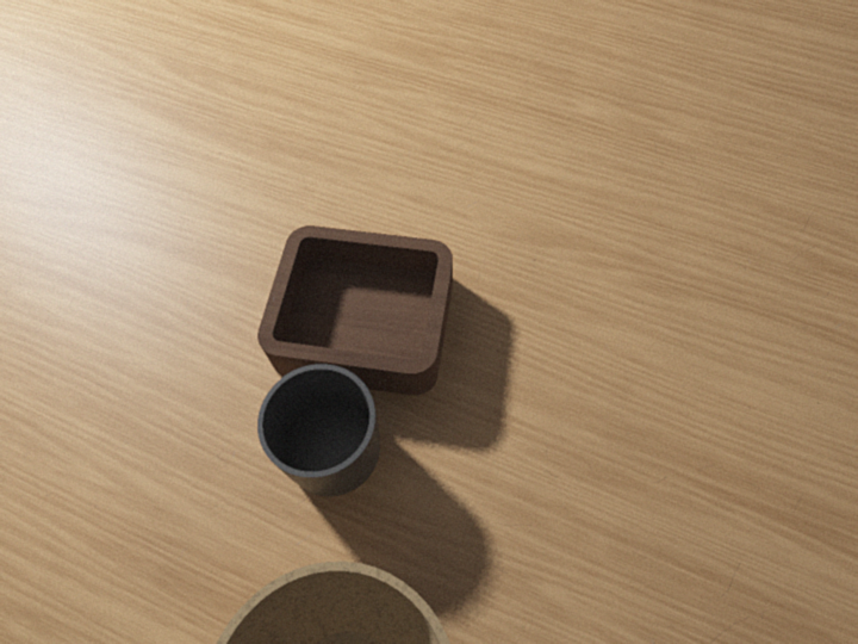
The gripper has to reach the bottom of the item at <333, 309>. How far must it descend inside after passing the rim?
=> 2 cm
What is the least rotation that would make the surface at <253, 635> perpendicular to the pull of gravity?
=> 71 deg
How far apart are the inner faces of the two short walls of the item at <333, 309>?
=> 7 cm
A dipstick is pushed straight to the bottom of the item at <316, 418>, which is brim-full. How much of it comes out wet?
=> 4 cm
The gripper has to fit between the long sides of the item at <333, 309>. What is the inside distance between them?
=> 6 cm
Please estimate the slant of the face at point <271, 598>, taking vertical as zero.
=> 9 deg
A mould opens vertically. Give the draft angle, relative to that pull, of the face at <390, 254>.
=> 0 deg
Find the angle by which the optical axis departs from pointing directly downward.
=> 28 deg
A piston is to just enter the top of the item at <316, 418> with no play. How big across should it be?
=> 4 cm
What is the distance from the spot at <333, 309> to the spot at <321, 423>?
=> 6 cm
